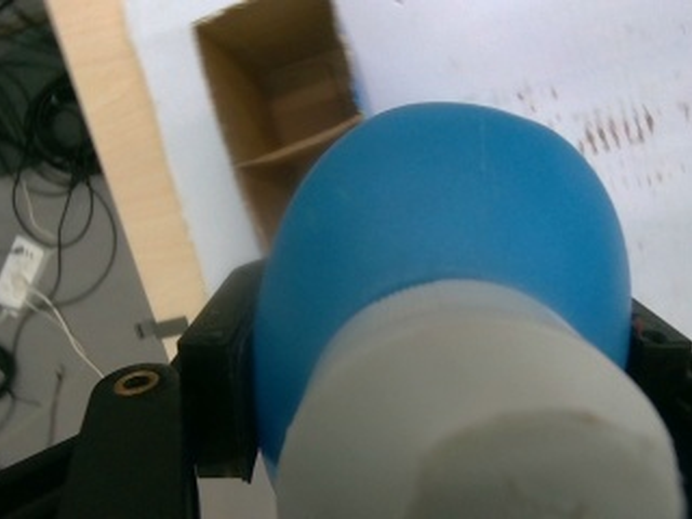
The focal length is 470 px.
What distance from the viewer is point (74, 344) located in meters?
1.37

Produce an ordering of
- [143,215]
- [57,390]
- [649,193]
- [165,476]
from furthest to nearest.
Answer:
[57,390] → [143,215] → [649,193] → [165,476]

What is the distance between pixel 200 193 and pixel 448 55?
299 mm

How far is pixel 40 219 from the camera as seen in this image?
1315 millimetres

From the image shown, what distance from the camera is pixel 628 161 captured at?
0.45 meters

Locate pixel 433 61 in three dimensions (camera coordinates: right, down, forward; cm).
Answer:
(8.6, -19.4, 45.6)

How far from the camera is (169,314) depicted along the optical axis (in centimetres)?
56.9

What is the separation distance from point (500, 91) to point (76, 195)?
1206 millimetres

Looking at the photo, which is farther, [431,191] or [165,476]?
[431,191]

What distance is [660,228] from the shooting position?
0.45 metres

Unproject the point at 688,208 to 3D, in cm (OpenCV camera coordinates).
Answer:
(33.8, -5.0, 44.6)

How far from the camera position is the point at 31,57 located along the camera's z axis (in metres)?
1.23

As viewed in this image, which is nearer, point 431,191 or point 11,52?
point 431,191

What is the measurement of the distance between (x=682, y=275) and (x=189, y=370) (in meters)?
0.52

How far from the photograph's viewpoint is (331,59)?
0.46m

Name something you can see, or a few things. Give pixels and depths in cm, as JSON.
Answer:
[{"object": "bottle", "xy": [446, 260], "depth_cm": 8.1}]

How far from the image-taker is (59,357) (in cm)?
138.9

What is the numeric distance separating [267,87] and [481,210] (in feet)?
1.43
